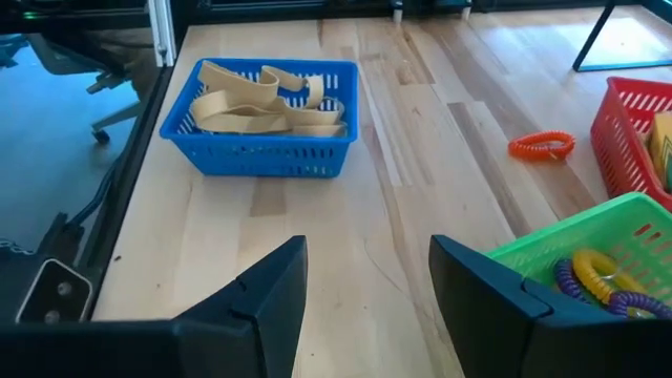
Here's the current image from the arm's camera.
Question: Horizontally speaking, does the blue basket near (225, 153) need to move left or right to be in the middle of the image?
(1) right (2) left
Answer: (1)

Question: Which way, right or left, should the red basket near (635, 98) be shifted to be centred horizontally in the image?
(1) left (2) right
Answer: (1)

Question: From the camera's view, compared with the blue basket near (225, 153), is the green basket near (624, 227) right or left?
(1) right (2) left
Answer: (1)

